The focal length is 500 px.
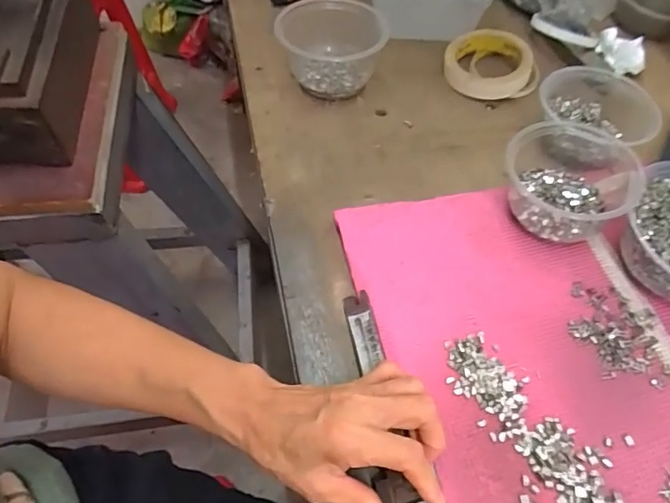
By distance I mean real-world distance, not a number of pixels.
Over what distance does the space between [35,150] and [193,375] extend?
318mm

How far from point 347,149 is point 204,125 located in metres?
1.057

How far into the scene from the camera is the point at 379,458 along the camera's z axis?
0.295 m

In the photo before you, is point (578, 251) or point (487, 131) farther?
point (487, 131)

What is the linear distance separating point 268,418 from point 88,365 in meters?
0.130

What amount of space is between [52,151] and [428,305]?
39.6cm

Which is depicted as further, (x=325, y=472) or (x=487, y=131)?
(x=487, y=131)

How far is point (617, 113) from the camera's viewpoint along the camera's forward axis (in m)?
0.521

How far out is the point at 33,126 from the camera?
498 mm

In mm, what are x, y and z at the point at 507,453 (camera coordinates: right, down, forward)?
(121, 142, 342)

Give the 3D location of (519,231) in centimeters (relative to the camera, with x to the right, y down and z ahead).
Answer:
(16.8, -1.8, 44.7)

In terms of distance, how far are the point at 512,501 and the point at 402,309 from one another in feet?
0.517

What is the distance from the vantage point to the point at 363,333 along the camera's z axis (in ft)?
1.273

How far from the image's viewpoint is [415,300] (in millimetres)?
411

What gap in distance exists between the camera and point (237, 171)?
4.796 feet

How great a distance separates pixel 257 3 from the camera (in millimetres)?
654

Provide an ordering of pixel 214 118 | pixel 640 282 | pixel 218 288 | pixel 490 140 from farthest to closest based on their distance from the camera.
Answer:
1. pixel 214 118
2. pixel 218 288
3. pixel 490 140
4. pixel 640 282

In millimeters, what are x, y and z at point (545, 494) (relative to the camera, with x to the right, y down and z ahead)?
(141, 163, 325)

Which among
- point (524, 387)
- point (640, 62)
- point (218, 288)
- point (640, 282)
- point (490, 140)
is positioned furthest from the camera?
point (218, 288)

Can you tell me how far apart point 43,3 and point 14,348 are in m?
0.401

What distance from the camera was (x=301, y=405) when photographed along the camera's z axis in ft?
1.062

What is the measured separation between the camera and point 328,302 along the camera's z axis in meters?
0.417

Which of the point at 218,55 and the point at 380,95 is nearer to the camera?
the point at 380,95
